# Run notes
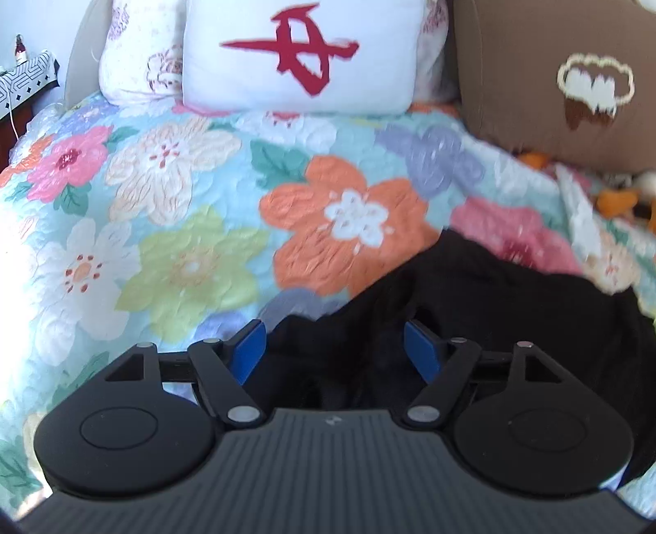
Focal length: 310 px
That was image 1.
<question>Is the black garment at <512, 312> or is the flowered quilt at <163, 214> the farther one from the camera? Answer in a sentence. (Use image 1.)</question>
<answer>Depth comparison of the black garment at <512, 312> and the flowered quilt at <163, 214>: the farther is the flowered quilt.</answer>
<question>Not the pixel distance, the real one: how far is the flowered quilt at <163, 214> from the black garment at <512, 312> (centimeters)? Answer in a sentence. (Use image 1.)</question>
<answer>Taking depth into account, the flowered quilt at <163, 214> and the black garment at <512, 312> are 32.0 centimetres apart.</answer>
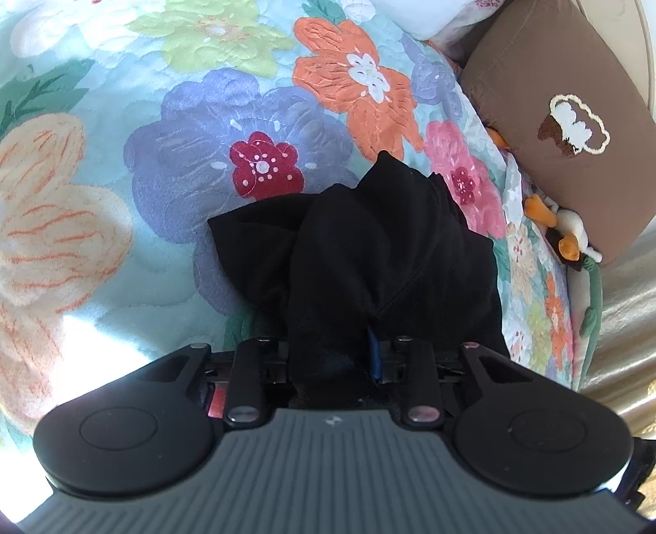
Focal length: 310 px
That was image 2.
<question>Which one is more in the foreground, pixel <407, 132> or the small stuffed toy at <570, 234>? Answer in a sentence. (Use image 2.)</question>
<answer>Of the small stuffed toy at <570, 234> and pixel <407, 132>, the one nearer the lens is pixel <407, 132>.</answer>
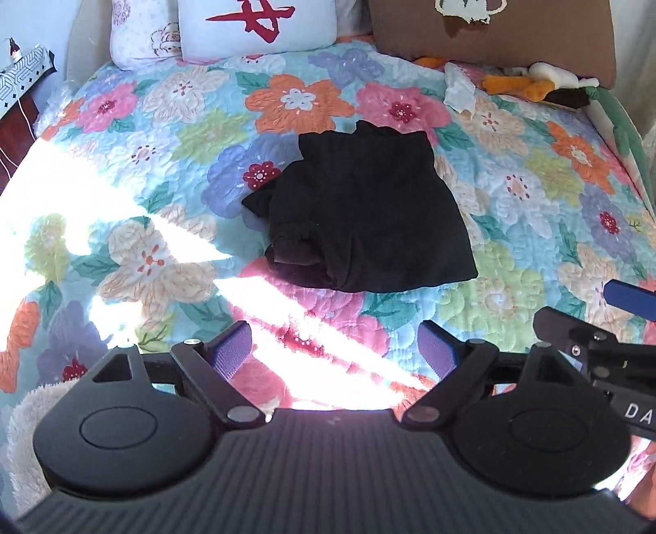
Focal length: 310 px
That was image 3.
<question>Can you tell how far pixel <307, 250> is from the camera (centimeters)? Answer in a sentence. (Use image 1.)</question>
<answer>Pixel <307, 250> appears at a camera distance of 24.2 centimetres.</answer>
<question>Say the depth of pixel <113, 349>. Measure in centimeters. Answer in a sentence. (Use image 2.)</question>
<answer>The range from the camera to pixel <113, 349> is 9.1 centimetres.</answer>
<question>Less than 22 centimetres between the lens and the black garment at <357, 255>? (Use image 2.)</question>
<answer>yep</answer>
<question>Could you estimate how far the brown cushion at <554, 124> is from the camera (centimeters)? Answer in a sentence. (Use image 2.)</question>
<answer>Judging by eye, the brown cushion at <554, 124> is 37.6 centimetres from the camera.</answer>
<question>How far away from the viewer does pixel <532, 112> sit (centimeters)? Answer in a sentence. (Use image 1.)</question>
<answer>The camera sees pixel <532, 112> at a depth of 31.9 centimetres.</answer>
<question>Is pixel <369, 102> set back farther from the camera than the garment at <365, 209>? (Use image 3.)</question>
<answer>yep</answer>
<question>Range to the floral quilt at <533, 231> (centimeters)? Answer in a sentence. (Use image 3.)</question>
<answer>Looking through the camera, the floral quilt at <533, 231> is about 34.4 centimetres away.</answer>
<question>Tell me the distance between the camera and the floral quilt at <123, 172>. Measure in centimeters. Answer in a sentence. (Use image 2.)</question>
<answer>Measured from the camera, the floral quilt at <123, 172> is 11.4 centimetres away.</answer>
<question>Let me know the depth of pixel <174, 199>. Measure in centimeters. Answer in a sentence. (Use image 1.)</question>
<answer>From where the picture was taken, pixel <174, 199> is about 26.7 centimetres away.</answer>
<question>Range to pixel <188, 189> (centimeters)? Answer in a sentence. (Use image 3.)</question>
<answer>Pixel <188, 189> has a depth from the camera of 35.7 centimetres.</answer>
